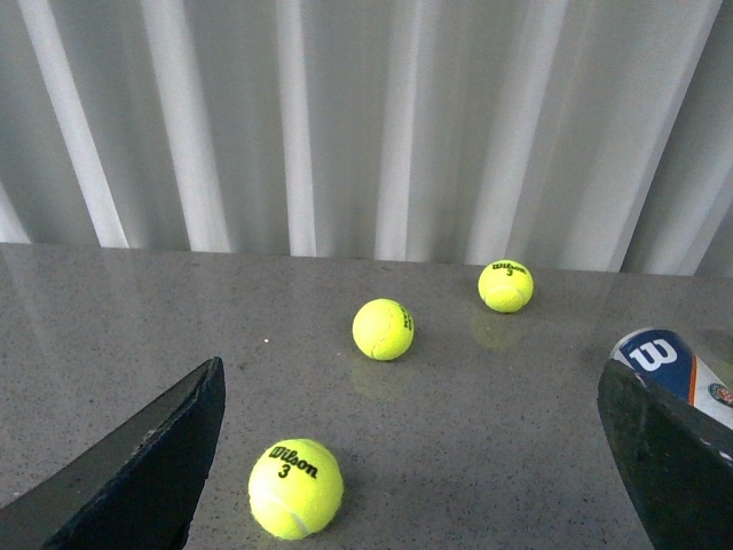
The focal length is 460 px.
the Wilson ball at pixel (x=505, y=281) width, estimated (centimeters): 6.7
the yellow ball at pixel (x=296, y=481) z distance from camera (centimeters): 31.2
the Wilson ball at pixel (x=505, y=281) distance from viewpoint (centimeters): 57.3
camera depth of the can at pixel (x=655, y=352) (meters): 0.378
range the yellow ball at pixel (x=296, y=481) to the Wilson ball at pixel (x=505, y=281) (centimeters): 37.0
